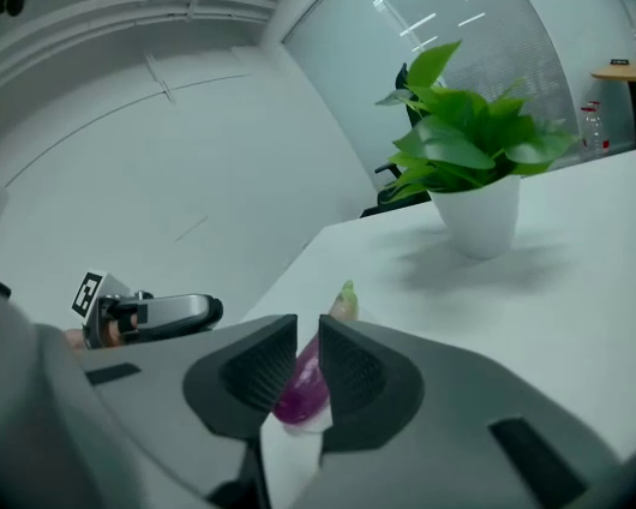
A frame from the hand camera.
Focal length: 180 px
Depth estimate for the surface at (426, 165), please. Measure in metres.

Approximately 0.150 metres

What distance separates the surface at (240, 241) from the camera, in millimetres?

Approximately 1196 millimetres

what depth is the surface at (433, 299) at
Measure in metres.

Approximately 0.181 metres

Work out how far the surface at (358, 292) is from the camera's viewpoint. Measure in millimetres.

Approximately 266 millimetres

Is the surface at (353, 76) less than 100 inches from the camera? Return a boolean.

True

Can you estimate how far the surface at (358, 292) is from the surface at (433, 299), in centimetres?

Approximately 10.9 centimetres

